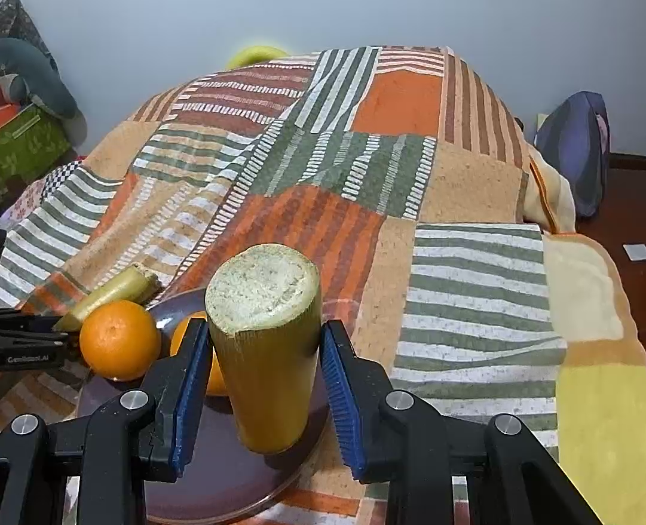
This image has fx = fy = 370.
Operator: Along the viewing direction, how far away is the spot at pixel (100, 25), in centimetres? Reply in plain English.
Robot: The spot at pixel (100, 25) has a depth from the camera of 102.9 cm.
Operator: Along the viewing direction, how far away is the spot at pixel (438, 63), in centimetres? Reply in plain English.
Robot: The spot at pixel (438, 63) has a depth from the camera of 54.6 cm.
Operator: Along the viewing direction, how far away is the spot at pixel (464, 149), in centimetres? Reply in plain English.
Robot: The spot at pixel (464, 149) has a depth from the camera of 41.5 cm.
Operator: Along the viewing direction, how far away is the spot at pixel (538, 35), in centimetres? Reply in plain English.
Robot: The spot at pixel (538, 35) has a depth from the camera of 100.1 cm.
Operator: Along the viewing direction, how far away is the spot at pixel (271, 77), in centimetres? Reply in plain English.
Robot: The spot at pixel (271, 77) has a depth from the camera of 55.0 cm.
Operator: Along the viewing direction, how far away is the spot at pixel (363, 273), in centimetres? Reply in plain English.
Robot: The spot at pixel (363, 273) has a depth from the camera of 30.5 cm.
